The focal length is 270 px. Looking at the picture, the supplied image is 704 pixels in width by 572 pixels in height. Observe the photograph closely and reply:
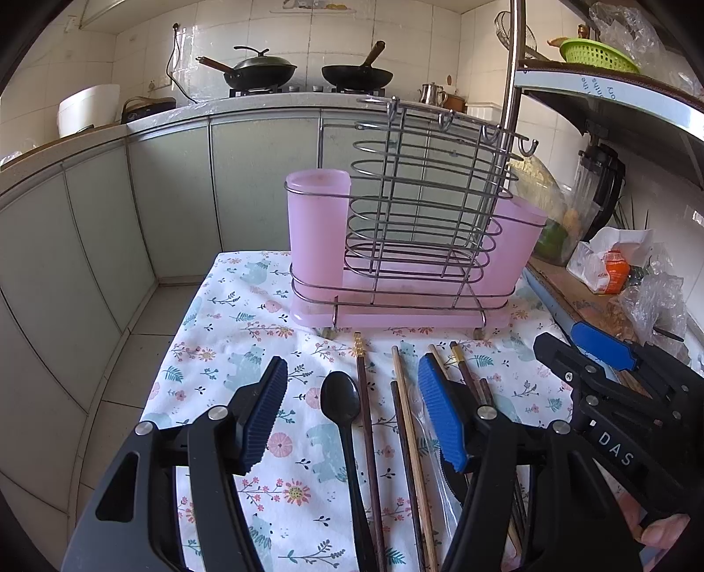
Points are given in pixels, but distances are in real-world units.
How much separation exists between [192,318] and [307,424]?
191mm

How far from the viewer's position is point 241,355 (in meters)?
0.26

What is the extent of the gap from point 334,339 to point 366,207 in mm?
791

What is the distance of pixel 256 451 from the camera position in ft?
0.23

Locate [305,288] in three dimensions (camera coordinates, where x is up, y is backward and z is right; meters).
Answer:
(0.002, -0.279, -0.049)

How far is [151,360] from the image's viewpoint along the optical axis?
0.74 metres

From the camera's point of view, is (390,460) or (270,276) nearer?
(390,460)

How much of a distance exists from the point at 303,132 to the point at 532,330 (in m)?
0.86

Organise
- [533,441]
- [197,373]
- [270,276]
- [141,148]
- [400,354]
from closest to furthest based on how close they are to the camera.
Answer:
[533,441], [197,373], [400,354], [270,276], [141,148]

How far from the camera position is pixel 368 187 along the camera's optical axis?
94.6 cm

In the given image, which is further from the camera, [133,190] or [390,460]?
[133,190]

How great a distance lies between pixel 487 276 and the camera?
0.28 m

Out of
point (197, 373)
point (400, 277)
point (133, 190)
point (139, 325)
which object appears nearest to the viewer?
point (197, 373)

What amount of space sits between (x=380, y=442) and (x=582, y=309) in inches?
15.05

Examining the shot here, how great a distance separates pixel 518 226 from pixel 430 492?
0.26 meters

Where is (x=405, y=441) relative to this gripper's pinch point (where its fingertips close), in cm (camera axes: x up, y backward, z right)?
(-8.9, -6.3, 4.4)

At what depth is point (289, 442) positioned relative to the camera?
0.19 metres

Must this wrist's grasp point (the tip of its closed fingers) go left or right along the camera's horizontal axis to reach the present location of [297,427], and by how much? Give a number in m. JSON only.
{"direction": "left", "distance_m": 0.047}

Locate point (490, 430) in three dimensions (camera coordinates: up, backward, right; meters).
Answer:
(-0.042, -0.065, 0.041)

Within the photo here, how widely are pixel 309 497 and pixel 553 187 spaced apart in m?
0.65

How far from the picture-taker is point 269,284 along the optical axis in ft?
1.17

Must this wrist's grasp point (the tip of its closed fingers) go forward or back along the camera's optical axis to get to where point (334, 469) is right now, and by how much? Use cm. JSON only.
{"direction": "forward", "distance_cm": 4.8}

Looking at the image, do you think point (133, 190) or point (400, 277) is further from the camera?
point (133, 190)

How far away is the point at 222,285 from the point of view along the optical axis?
0.34 meters

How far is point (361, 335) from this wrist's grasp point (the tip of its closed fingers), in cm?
17.0

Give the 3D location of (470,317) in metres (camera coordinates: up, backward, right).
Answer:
(-0.032, -0.290, 0.136)

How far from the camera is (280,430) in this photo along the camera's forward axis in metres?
0.20
